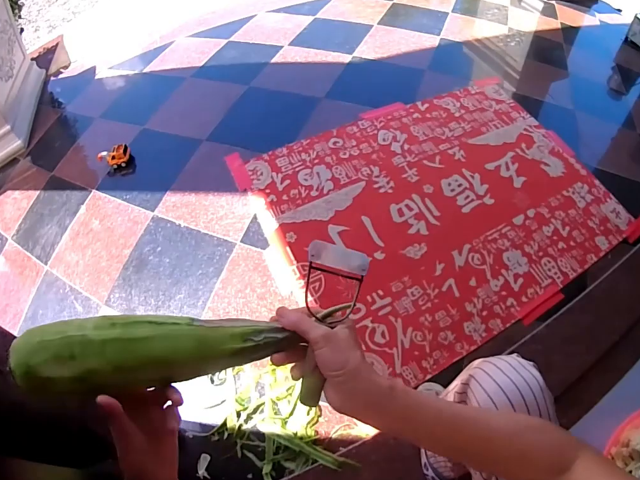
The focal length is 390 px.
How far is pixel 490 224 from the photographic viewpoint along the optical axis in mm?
999

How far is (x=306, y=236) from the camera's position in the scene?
101.8 cm

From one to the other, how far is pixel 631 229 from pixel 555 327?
0.520 m

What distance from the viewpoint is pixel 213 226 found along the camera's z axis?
41.59 inches

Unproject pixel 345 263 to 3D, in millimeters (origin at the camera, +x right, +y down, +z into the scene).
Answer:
(26, 24, 400)

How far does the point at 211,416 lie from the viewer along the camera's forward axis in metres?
0.760

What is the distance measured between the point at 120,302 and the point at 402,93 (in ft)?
3.800

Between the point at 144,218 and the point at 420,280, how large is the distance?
0.799 m

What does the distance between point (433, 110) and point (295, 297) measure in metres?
0.821

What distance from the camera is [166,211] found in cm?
109.3

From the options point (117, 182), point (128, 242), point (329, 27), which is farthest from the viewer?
point (329, 27)

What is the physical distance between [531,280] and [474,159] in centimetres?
44.2

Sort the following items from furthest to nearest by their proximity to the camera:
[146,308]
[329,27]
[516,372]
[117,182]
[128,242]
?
[329,27], [117,182], [128,242], [146,308], [516,372]

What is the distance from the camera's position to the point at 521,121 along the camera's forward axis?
125.0 centimetres

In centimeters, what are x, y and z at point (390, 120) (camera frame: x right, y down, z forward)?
(22.6, -39.8, 124.8)

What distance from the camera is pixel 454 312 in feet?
2.865

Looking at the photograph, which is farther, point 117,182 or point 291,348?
point 117,182

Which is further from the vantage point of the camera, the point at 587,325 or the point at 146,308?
the point at 146,308

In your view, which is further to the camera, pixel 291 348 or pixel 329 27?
pixel 329 27

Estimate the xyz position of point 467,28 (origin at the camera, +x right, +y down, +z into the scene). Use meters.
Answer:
(0.699, -1.082, 1.667)

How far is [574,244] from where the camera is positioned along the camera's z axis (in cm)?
94.5

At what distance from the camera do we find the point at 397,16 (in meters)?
1.745

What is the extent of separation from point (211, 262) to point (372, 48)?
3.717ft
